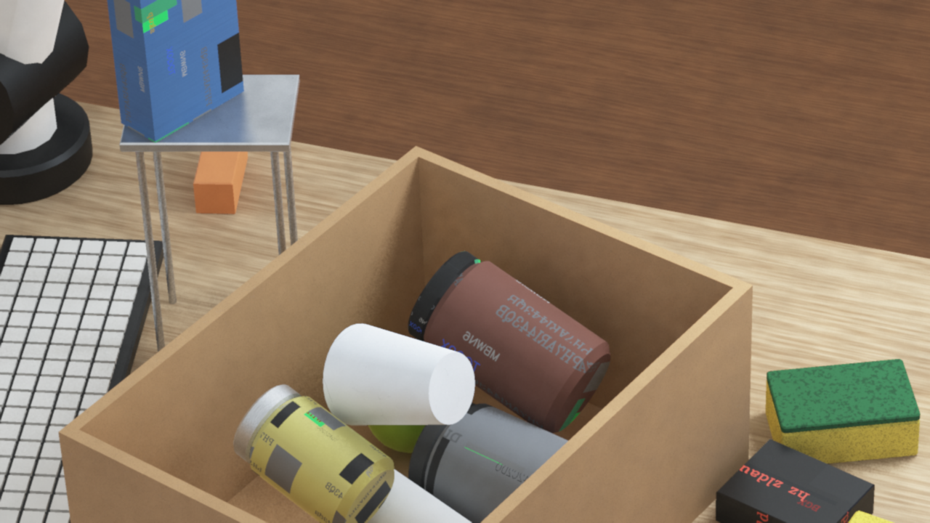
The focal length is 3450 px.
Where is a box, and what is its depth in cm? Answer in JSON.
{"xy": [791, 490], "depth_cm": 247.6}
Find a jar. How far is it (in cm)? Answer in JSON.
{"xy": [314, 457], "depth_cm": 235.6}
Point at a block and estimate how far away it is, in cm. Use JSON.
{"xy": [219, 181], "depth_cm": 279.0}
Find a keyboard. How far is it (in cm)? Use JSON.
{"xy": [61, 353], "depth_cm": 264.5}
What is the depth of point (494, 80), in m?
4.186
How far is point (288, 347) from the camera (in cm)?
251.7
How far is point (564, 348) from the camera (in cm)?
245.2
